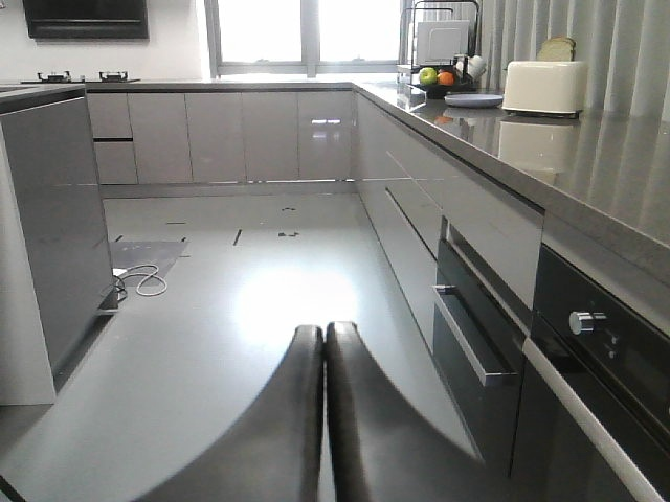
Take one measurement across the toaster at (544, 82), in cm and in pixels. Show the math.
Actual span ≈ 14.4 cm
Endpoints: (543, 114), (546, 62)
Apparent span = √((546 − 543)² + (114 − 62)²) = 52 px
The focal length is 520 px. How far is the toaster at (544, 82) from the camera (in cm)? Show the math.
Depth = focal length × actual span ÷ apparent span = 520 × 14.4 ÷ 52 = 144.0 cm
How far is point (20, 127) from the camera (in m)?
1.39
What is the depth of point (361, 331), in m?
1.90
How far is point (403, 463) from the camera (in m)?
0.06
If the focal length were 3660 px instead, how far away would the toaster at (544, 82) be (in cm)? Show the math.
Depth = focal length × actual span ÷ apparent span = 3660 × 14.4 ÷ 52 = 1013.5 cm
